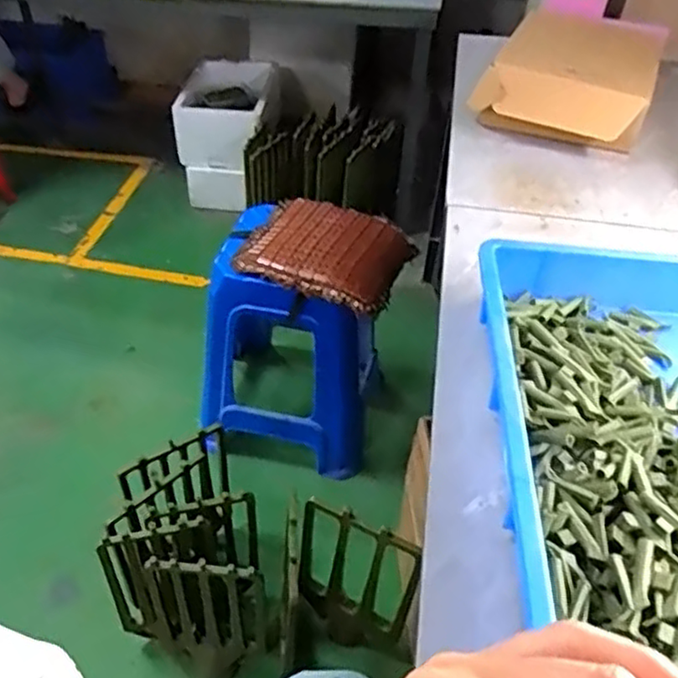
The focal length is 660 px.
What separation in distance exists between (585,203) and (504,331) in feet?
1.455

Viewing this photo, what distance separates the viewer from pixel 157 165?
2253 mm

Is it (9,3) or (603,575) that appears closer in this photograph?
(603,575)

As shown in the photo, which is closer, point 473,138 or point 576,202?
point 576,202

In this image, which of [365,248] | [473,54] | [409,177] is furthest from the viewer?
[409,177]

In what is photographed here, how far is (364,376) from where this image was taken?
61.75 inches

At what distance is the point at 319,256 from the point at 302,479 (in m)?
0.539

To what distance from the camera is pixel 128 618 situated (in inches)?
44.86

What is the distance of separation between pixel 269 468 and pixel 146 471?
455 mm

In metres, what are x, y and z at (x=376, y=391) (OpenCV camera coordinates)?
(0.087, 0.126, 1.573)

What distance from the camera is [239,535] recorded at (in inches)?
52.56

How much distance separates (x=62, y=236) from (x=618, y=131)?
5.331 feet

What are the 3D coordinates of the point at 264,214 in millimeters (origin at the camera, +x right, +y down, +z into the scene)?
(-159, -261, 1376)

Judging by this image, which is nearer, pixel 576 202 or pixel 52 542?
pixel 576 202

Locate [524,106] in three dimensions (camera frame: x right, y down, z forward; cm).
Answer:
(30.1, -38.3, 111.7)

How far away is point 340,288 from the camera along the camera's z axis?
3.900 ft

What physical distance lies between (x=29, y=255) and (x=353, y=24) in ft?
4.194

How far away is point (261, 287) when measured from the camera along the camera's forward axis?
4.028ft

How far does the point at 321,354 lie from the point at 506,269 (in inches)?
25.67

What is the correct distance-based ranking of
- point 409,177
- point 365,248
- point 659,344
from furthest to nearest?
point 409,177 > point 365,248 > point 659,344

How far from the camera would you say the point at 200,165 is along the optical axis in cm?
207.2

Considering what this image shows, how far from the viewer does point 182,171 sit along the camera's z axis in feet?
6.845

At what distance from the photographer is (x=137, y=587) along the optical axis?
113.2 cm
